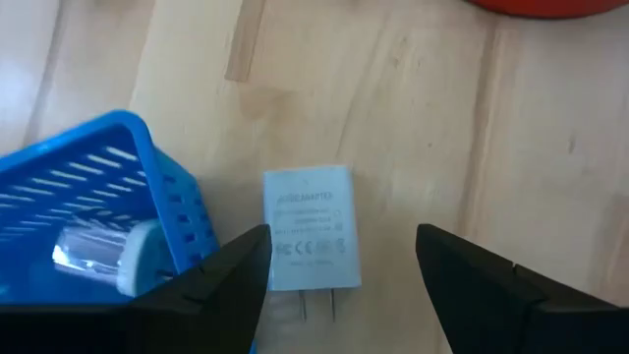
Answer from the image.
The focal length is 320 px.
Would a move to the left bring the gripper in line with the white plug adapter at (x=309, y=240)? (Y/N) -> Y
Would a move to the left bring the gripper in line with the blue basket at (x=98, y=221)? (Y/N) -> Y
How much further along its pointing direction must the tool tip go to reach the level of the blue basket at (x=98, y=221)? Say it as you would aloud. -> twenty millimetres
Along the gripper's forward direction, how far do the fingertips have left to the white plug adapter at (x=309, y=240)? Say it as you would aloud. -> sixteen millimetres
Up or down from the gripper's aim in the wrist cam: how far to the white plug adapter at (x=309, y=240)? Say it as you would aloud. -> down by eleven millimetres
